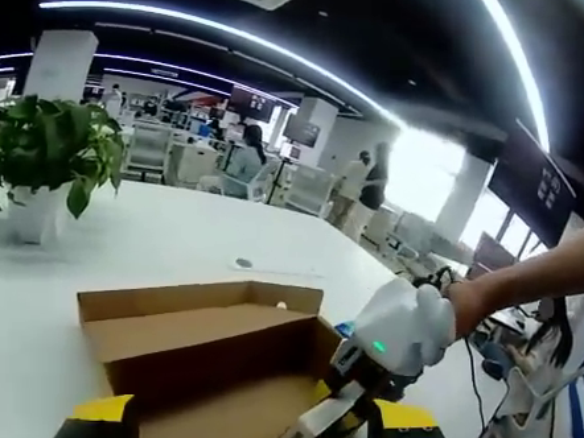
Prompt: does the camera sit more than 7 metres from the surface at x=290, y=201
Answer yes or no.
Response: no

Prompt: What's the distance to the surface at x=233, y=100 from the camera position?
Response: 3.04 metres from the camera.

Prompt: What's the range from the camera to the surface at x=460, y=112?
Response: 3.58 metres or so.

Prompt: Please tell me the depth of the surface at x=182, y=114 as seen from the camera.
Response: 5.78 metres from the camera.

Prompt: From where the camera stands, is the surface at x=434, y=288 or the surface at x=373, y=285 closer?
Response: The surface at x=434, y=288 is the nearer one.

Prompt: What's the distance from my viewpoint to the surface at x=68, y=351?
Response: Depth: 0.23 metres.

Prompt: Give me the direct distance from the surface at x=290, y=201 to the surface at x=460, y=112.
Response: Roughly 3.11 metres in a straight line.

